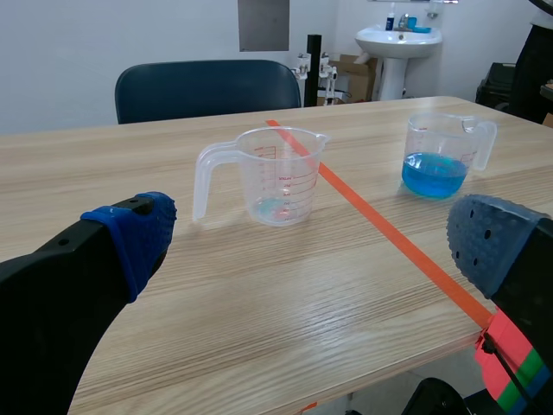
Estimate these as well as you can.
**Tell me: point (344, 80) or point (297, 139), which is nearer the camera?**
point (297, 139)

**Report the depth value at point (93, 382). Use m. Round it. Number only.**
0.2

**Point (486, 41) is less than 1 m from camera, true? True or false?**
False.

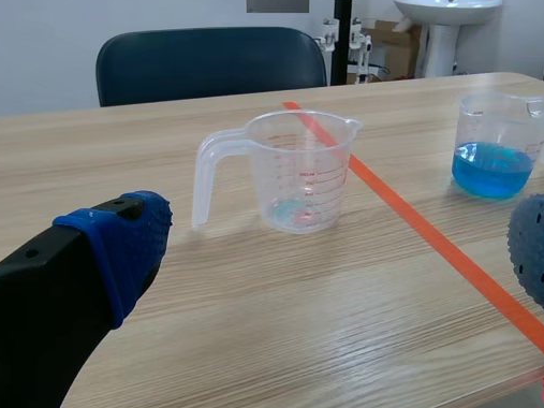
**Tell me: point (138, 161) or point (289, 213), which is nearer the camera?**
point (289, 213)

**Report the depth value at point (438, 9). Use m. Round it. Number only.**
2.1

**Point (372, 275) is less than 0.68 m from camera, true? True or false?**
True.

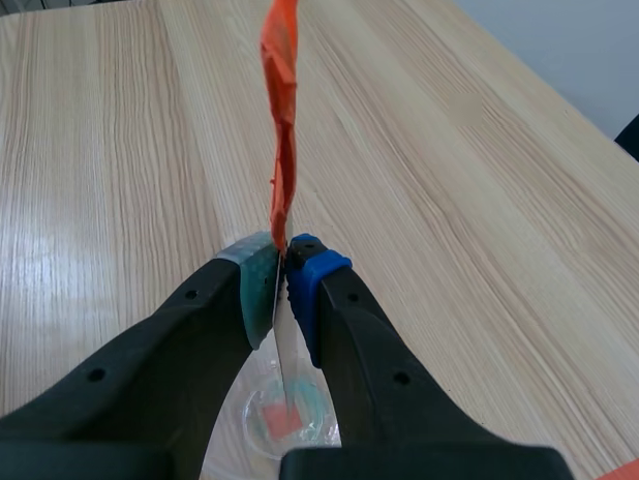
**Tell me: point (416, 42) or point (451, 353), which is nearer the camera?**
point (451, 353)

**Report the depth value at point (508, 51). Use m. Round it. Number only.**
0.5

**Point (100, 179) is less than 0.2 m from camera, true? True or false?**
False.

